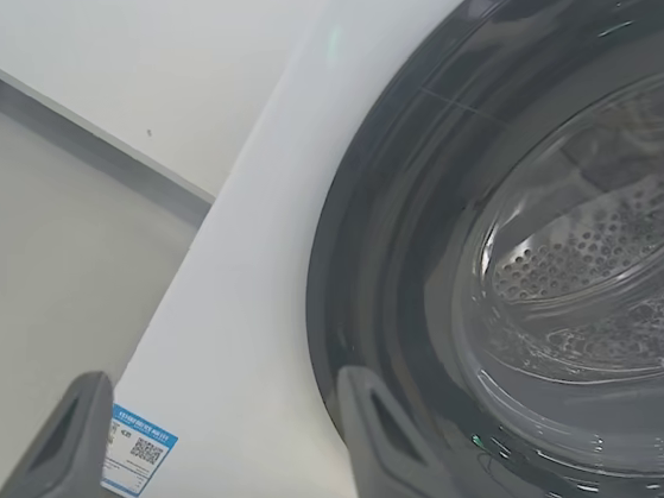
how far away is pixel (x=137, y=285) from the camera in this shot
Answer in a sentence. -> The depth of pixel (x=137, y=285) is 0.785 m.
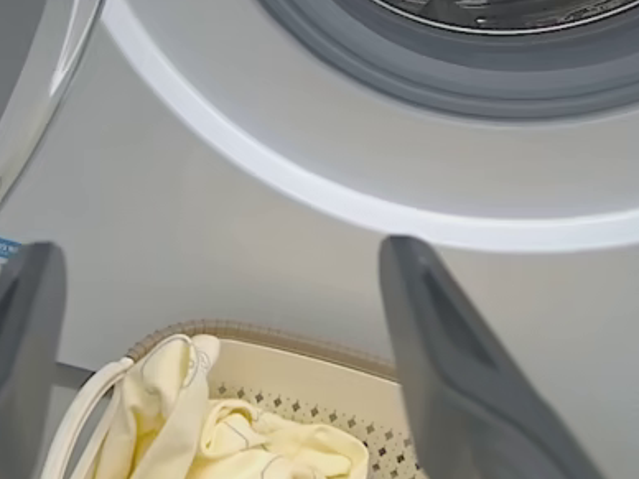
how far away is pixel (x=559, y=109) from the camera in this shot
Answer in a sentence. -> The depth of pixel (x=559, y=109) is 0.384 m.
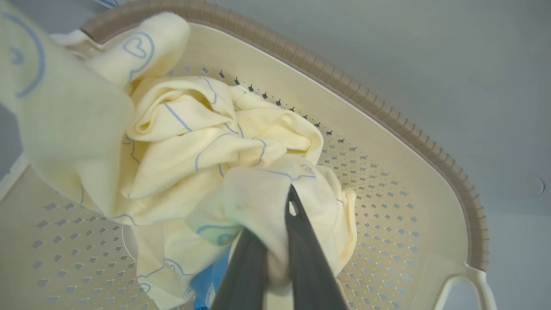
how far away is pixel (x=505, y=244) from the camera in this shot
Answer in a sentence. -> The depth of pixel (x=505, y=244) is 0.283 m.
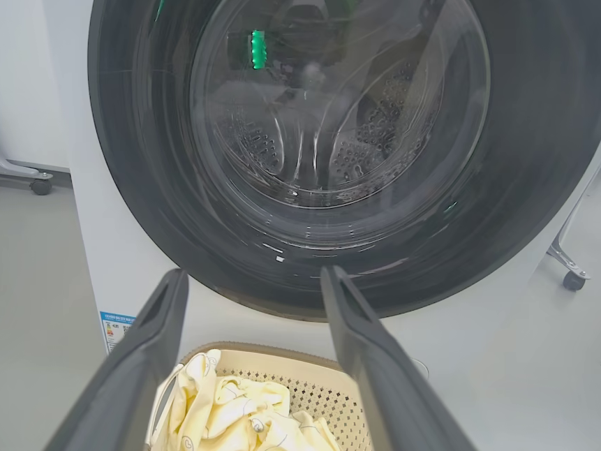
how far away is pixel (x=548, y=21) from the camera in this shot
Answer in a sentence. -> The depth of pixel (x=548, y=21) is 0.256 m.
